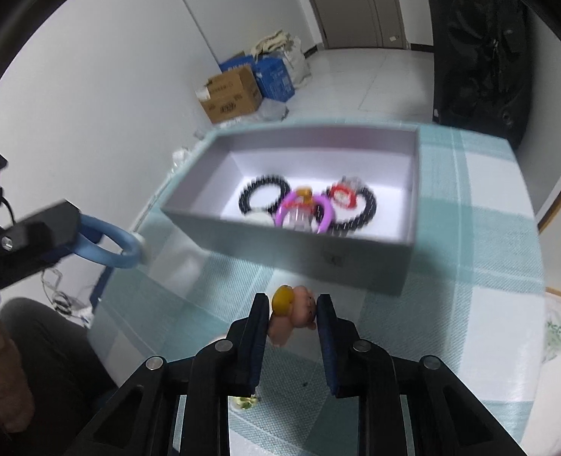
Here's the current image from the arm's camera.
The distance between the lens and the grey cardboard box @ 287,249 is 13.4 cm.
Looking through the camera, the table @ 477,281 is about 11.3 cm away.
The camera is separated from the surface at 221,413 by 4.9 cm.
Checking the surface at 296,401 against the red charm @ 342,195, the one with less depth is the surface at 296,401.
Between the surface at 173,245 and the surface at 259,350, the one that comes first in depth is the surface at 259,350.
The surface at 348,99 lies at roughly 110.3 cm from the camera.
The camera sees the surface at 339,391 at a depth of 6.0 cm.
